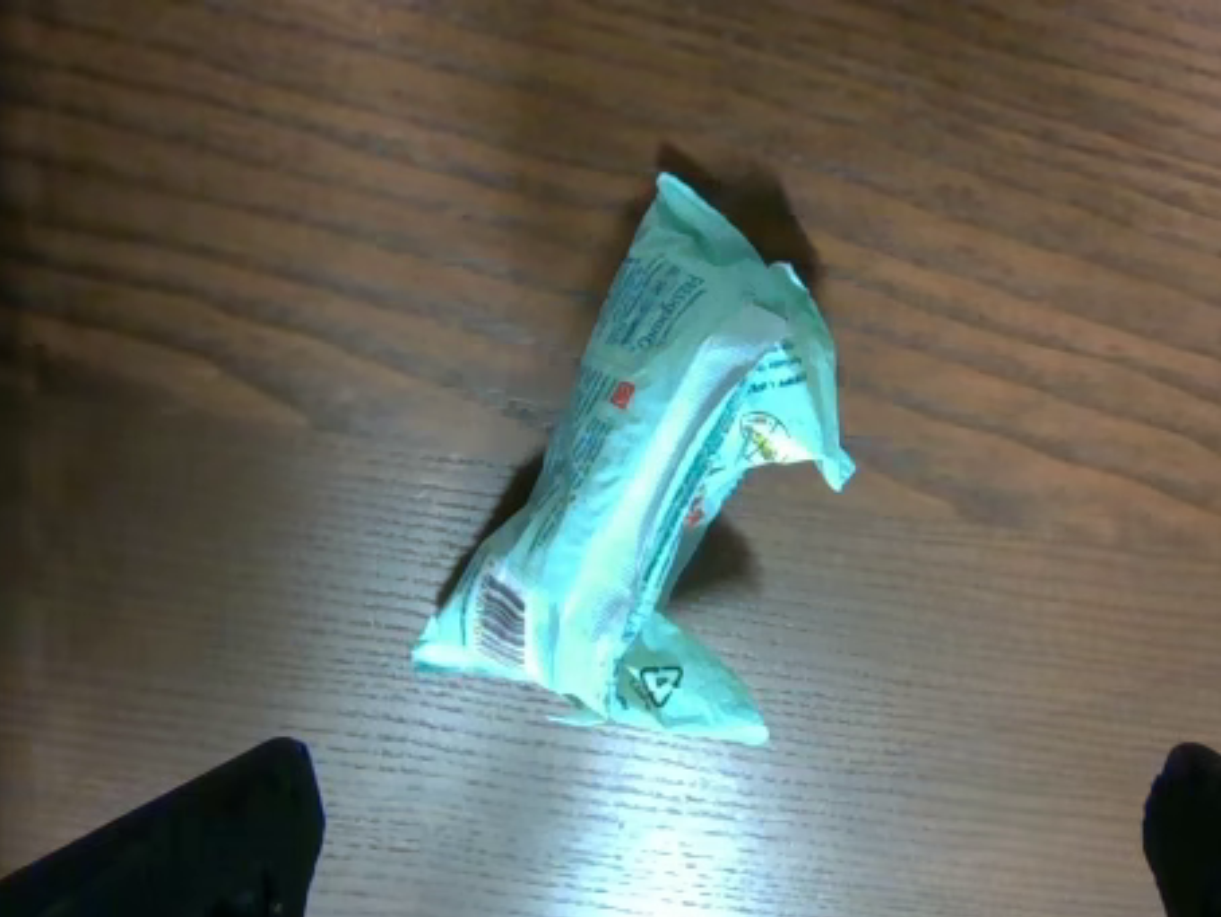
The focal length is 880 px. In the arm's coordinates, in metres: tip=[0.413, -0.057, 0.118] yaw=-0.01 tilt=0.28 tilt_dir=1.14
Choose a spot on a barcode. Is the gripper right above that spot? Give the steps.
Barcode: pixel (496, 601)
Spot straight below the gripper: (676, 574)
Offset right in the picture ≈ -0.037 m
Offset up in the picture ≈ -0.008 m
Picture right, in the arm's axes = (cos(yaw), sin(yaw)) = (cos(-0.01), sin(-0.01)) = (1.000, -0.010)
Picture up, in the arm's axes = (-sin(yaw), cos(yaw)) = (0.010, 1.000)
Move = offset right × picture right + offset up × picture up = -0.037 × (1.000, -0.010) + (-0.008) × (0.010, 1.000) = (-0.037, -0.008) m
New position = tip + move = (0.413, -0.057) + (-0.037, -0.008) = (0.376, -0.065) m
Length of the move = √((-0.037)² + (-0.008)²) = 0.038 m
Lined up (within 0.02 m)? 0.038 ≥ 0.02, so no
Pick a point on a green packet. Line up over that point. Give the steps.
Green packet: pixel (705, 377)
Spot straight below the gripper: (676, 574)
Offset right in the picture ≈ 0.007 m
Offset up in the picture ≈ 0.039 m
Picture right, in the arm's axes = (cos(yaw), sin(yaw)) = (cos(-0.01), sin(-0.01)) = (1.000, -0.010)
Picture up, in the arm's axes = (-sin(yaw), cos(yaw)) = (0.010, 1.000)
Move = offset right × picture right + offset up × picture up = 0.007 × (1.000, -0.010) + 0.039 × (0.010, 1.000) = (0.007, 0.039) m
New position = tip + move = (0.413, -0.057) + (0.007, 0.039) = (0.420, -0.018) m
Length of the move = √(0.007² + 0.039²) = 0.040 m
Lined up before moving (within 0.02 m)? 0.040 ≥ 0.02, so no
